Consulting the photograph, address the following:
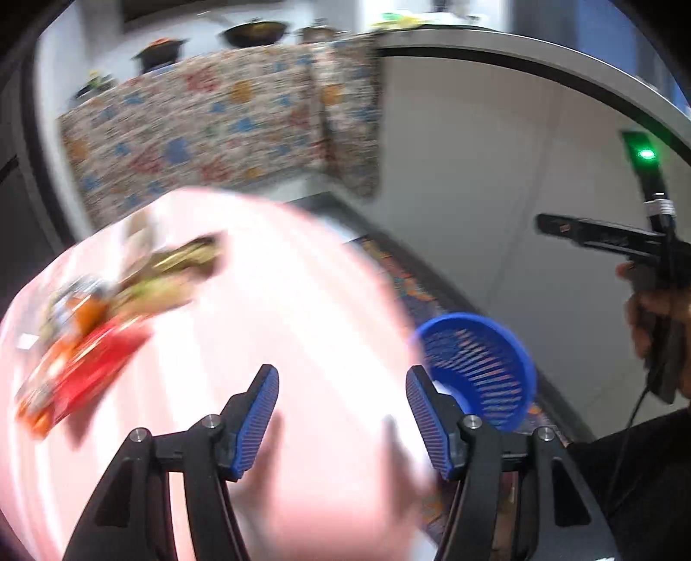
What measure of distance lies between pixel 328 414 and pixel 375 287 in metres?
0.113

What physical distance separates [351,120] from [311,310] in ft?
2.705

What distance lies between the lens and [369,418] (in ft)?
0.461

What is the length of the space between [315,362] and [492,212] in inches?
21.91

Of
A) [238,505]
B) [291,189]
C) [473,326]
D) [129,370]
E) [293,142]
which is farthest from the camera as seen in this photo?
[291,189]

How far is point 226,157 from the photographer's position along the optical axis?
0.826 meters

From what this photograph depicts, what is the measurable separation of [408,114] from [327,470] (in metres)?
0.789

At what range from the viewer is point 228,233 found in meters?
0.270

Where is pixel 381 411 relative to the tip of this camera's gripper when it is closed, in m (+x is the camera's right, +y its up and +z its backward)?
(0.022, -0.028, -0.013)

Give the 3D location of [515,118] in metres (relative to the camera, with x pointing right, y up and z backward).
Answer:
(0.337, 0.359, -0.350)

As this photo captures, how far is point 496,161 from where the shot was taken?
1.459 ft

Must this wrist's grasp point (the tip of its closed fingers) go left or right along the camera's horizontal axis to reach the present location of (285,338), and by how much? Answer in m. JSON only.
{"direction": "left", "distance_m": 0.039}

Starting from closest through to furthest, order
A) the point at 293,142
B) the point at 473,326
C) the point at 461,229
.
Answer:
1. the point at 473,326
2. the point at 461,229
3. the point at 293,142

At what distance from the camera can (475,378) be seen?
1.695ft

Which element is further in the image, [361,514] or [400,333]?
[400,333]

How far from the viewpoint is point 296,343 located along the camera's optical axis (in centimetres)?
17.5

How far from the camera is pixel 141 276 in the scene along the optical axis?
0.204m

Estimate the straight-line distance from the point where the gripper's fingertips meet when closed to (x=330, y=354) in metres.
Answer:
0.040

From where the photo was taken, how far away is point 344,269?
229 mm

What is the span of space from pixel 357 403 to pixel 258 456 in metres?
0.064

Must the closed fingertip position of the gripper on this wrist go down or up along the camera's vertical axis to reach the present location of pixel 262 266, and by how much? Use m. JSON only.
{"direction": "up", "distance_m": 0.066}

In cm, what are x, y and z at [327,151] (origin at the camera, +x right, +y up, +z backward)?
(-6.0, 59.4, -94.3)

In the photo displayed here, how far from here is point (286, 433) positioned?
0.436 ft

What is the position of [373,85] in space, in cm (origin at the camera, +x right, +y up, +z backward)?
(9.3, 65.2, -61.4)

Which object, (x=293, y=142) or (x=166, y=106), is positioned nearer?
(x=166, y=106)

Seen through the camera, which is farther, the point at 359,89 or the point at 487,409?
the point at 359,89

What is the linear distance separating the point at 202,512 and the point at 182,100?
40.79 inches
